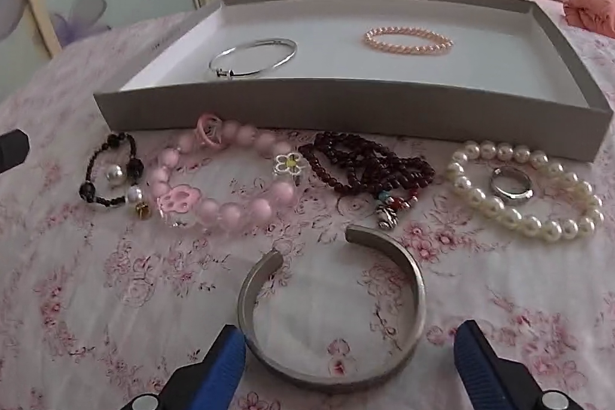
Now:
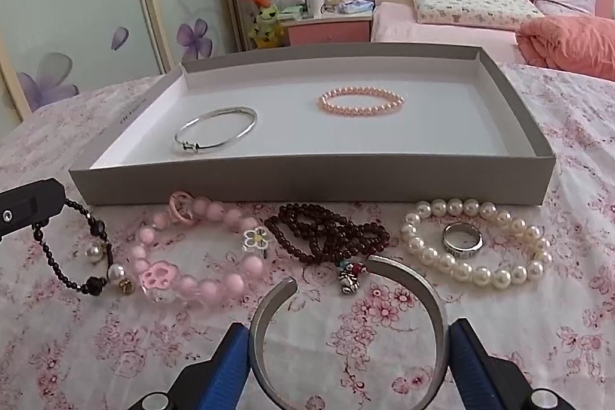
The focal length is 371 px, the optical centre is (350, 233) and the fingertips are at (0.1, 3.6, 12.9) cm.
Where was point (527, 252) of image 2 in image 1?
[577, 208]
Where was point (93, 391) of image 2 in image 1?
[95, 320]
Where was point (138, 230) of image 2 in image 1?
[161, 153]
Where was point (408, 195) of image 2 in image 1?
[455, 133]
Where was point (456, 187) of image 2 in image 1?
[507, 130]
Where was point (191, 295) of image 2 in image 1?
[212, 220]
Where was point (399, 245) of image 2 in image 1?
[443, 183]
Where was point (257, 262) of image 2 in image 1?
[287, 189]
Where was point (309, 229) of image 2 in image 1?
[347, 158]
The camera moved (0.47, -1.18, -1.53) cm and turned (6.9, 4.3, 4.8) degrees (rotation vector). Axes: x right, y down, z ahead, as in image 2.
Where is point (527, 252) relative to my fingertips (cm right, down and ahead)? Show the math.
Match in image 1: (577, 208)
Lens distortion: too large to triangulate
Depth ≈ 18.0 cm
Right of the camera ≈ 9.4 cm
Down from the camera ≈ 1.0 cm
Offset = (right, down, depth) − fingertips = (9.4, 1.0, 18.0) − (0.1, 3.6, 12.9) = (9.3, -2.6, 5.1) cm
Would closing now pinch that exact spot? no
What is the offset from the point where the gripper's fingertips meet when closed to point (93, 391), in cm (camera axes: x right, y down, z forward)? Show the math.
Match in image 1: (95, 320)
Lens distortion: too large to triangulate
Depth ≈ 13.5 cm
Right of the camera ≈ -12.5 cm
Down from the camera ≈ 7.6 cm
Offset = (right, down, depth) − fingertips = (-12.5, 7.6, 13.5) − (0.1, 3.6, 12.9) = (-12.6, 4.0, 0.6) cm
Would closing now pinch that exact spot? no
